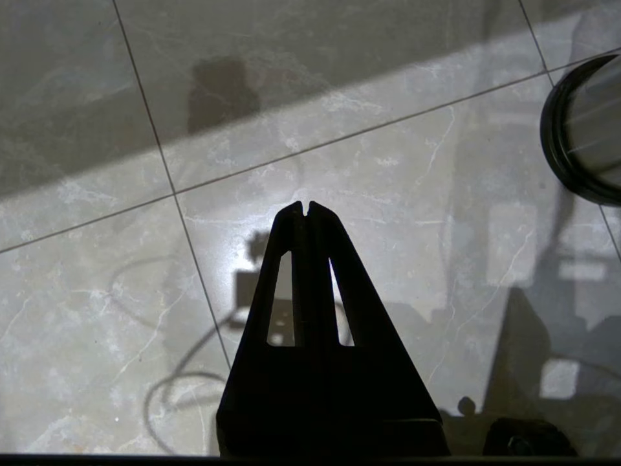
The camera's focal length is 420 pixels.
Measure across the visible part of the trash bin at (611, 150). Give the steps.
True size ≈ 21.1 cm
Opposite edges: (611, 55), (611, 204)
Apparent size = 204 - 55 = 149 px
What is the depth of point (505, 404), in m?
0.618
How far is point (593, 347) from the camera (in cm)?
62.3
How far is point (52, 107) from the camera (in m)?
0.662
